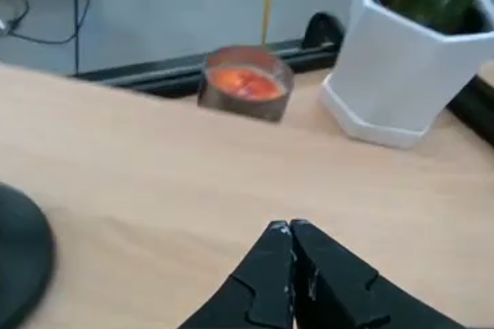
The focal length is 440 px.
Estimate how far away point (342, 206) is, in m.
0.197
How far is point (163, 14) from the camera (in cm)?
225.7
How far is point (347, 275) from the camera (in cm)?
7.4
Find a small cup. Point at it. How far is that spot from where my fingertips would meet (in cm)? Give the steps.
Where the fingertips would meet: at (284, 235), depth ≈ 11.0 cm
Small cup: at (247, 82), depth ≈ 36.3 cm
Forward = object depth - fingertip depth = 36.3 - 11.0 = 25.3 cm
Right of the fingertips ≈ -0.7 cm
Down from the fingertips ≈ -8.2 cm
Distance = √(forward² + right² + down²) = √(25.3² + (-0.7)² + (-8.2)²) = 26.6 cm
